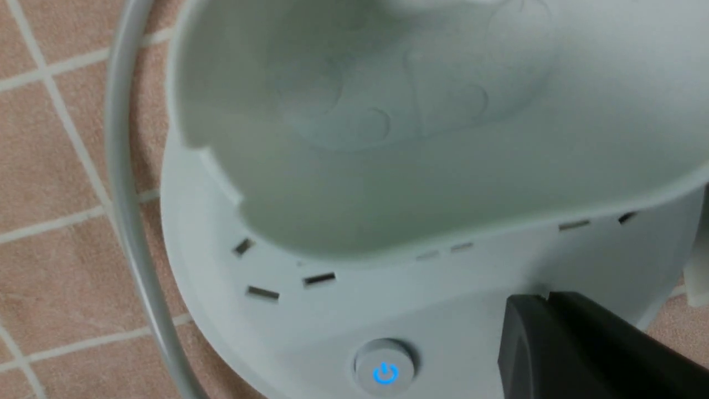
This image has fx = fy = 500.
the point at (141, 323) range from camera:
6.2in
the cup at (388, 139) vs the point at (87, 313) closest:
the cup at (388, 139)
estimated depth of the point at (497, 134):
4.3in
